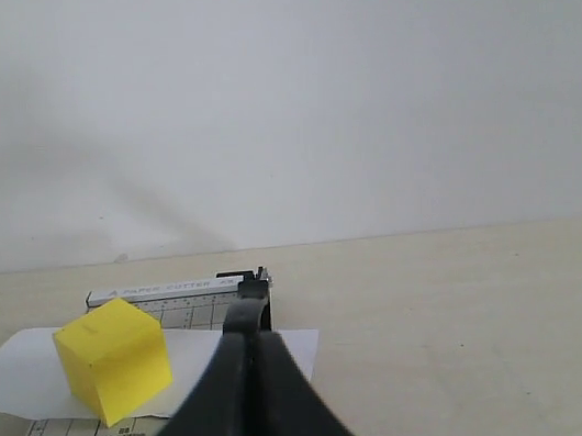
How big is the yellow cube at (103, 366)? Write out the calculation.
Real size ~ 9.0 cm
Opposite edges: (69, 386), (162, 334)
Size in the image = sqrt((162 - 69)**2 + (386 - 334)**2) = 107 px
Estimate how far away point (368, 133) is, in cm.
64.1
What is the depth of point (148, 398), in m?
0.436
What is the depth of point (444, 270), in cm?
61.9
